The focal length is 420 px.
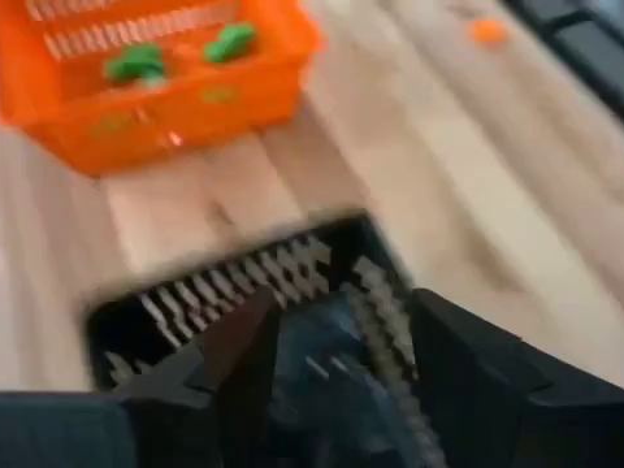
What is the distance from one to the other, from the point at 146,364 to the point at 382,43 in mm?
255

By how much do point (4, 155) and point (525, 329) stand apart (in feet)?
0.960

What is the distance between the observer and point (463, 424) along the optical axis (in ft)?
0.251

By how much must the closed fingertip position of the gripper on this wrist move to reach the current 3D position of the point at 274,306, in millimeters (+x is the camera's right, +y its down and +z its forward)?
(-18, -4, -16)

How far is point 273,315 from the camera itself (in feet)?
0.298

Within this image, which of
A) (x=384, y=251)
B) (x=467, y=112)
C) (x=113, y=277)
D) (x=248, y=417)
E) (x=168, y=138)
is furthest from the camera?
(x=467, y=112)

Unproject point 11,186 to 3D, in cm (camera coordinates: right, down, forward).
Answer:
(-16.1, -2.5, 22.3)

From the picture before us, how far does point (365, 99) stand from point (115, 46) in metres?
0.163

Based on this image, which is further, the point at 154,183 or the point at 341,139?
the point at 341,139

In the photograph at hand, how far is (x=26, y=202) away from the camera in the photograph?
0.220 metres

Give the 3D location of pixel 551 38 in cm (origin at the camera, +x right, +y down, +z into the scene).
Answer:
(17.9, -14.6, 31.3)

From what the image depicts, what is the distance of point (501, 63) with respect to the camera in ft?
0.974

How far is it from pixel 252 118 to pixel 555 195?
183 mm

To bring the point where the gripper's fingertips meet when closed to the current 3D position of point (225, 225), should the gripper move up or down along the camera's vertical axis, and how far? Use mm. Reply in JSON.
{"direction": "up", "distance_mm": 24}

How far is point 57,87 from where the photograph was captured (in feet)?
0.825

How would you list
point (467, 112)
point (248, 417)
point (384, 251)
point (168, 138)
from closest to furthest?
point (248, 417)
point (384, 251)
point (168, 138)
point (467, 112)

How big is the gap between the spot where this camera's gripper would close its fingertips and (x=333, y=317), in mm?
89

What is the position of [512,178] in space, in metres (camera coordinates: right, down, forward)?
(0.120, -0.033, 0.251)

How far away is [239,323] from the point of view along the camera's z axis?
3.23 inches

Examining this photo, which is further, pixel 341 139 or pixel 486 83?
pixel 486 83

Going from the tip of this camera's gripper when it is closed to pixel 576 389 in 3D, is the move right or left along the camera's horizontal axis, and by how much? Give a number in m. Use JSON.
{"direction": "right", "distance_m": 0.028}

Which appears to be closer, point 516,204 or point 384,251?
point 384,251

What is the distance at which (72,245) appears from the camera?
0.211 meters

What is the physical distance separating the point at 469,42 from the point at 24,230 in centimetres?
30.9

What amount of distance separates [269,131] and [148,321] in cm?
13.8

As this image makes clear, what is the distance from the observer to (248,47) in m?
0.273

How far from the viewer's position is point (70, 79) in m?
0.258
